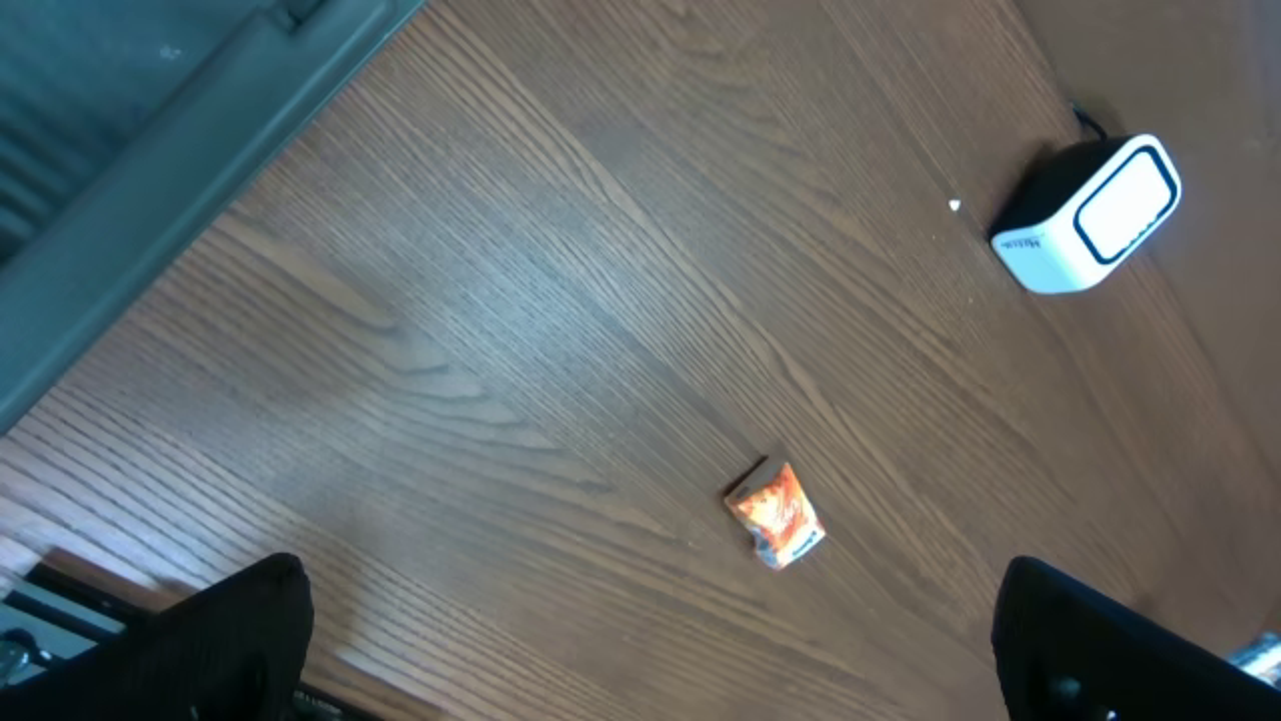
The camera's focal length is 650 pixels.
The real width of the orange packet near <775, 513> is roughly 54 millimeters.
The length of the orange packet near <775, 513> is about 78 millimeters.
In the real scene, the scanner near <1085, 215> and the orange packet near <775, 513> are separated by 356 millimeters, point to point.
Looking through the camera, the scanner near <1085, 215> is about 530 millimeters away.
